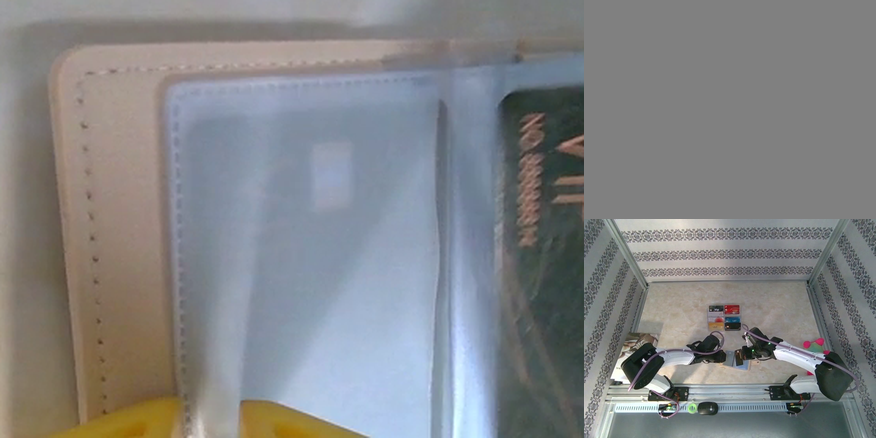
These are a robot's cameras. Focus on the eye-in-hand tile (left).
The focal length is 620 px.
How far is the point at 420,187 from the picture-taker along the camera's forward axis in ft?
0.399

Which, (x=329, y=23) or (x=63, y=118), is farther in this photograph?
(x=329, y=23)

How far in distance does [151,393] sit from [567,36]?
126 mm

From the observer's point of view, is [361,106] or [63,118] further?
[361,106]

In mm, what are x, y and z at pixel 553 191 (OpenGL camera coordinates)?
(46, 5, -117)

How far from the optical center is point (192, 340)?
0.310 ft

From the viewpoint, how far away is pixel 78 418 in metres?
0.088

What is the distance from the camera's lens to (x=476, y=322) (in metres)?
0.140

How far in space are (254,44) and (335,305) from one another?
4.7 cm

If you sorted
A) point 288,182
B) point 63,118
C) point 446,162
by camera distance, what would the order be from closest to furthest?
1. point 63,118
2. point 288,182
3. point 446,162

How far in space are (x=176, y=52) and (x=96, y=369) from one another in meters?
0.047

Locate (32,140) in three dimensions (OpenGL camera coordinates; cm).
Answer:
(-3.5, 1.1, -7.9)

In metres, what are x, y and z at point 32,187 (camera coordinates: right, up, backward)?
(-0.035, 0.004, -0.080)

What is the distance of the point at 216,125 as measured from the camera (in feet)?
0.305

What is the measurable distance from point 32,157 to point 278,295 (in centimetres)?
4.6

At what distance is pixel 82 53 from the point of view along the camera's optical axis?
3.13 inches

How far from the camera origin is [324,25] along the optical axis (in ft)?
0.354

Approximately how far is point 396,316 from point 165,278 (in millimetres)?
51

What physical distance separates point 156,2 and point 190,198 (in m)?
0.029

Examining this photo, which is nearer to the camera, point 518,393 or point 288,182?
point 288,182

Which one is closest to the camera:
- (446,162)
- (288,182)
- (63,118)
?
(63,118)

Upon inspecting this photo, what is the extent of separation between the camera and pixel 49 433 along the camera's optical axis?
0.086m

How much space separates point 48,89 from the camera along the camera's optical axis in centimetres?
8.0
